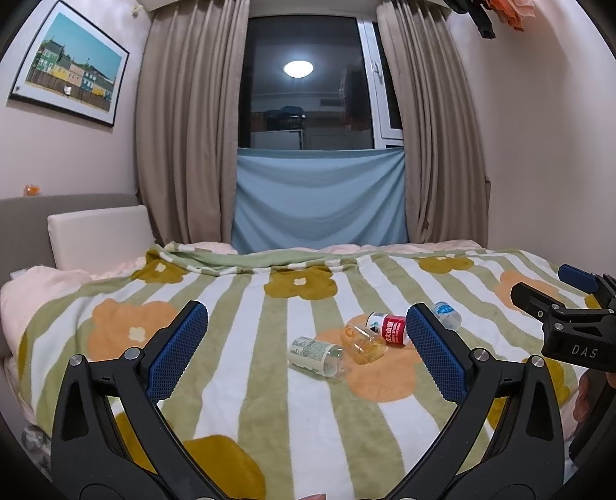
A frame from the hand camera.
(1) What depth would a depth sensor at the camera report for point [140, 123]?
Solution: 91.8 centimetres
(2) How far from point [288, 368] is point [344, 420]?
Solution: 15.5 centimetres
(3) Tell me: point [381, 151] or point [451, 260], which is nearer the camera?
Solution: point [451, 260]
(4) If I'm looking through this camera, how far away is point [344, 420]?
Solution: 27.1 centimetres
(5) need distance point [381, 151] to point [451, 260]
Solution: 77.2 centimetres
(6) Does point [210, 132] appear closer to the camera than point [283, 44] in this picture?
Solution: yes
